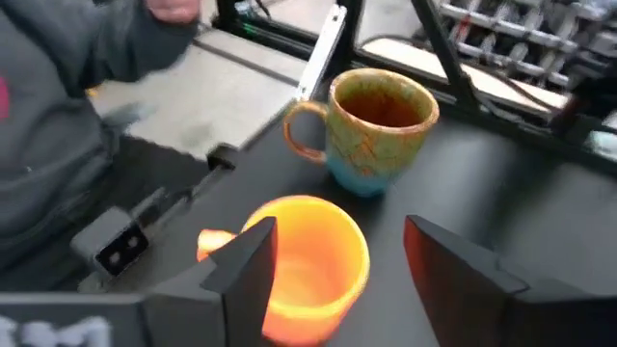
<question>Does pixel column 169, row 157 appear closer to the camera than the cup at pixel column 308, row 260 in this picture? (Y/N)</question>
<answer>N.</answer>
